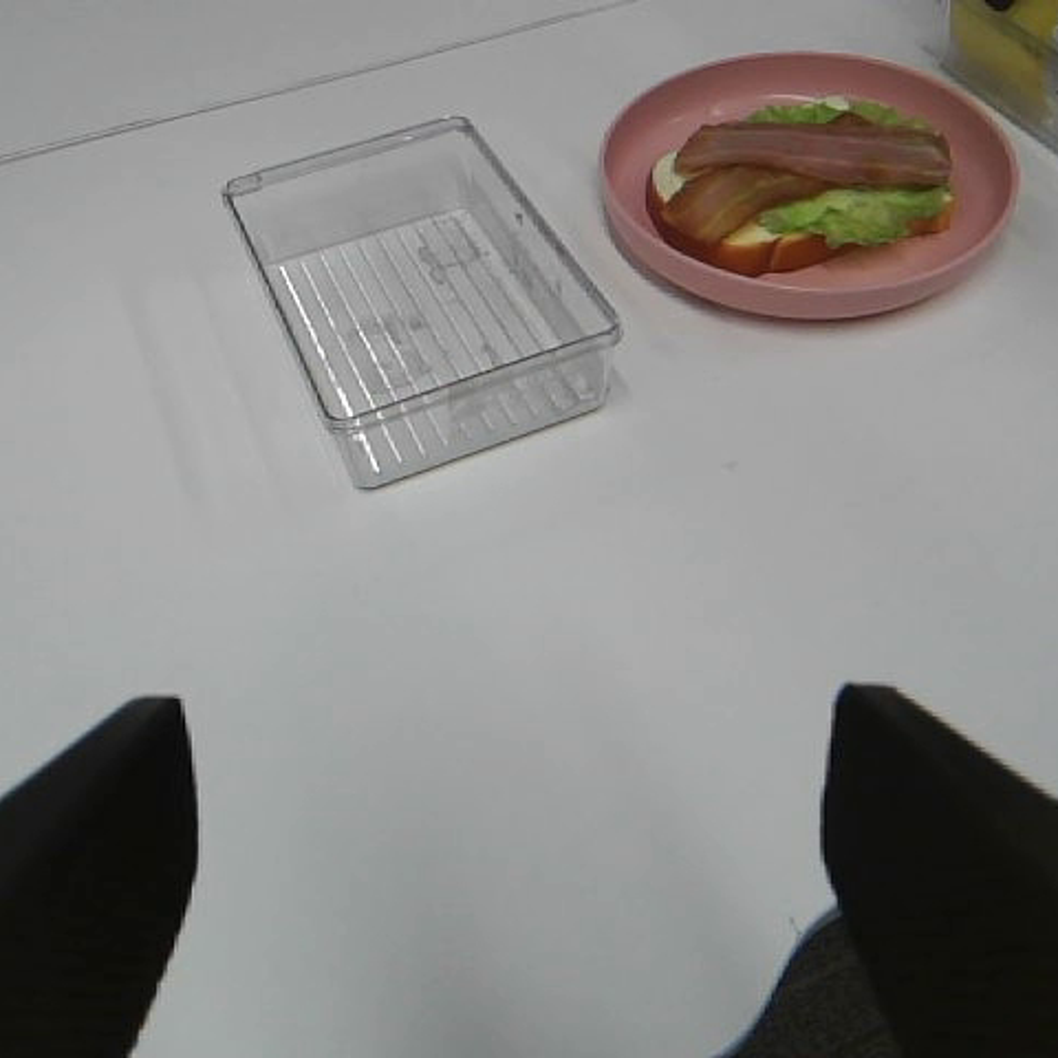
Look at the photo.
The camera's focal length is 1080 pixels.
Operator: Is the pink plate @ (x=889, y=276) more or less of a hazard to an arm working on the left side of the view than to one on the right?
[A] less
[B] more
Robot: A
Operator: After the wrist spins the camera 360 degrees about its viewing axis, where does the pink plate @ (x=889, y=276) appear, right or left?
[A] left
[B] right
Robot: B
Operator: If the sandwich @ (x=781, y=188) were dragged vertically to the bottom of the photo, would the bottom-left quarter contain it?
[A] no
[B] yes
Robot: A
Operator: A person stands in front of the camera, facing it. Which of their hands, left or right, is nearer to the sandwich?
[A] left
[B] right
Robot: A
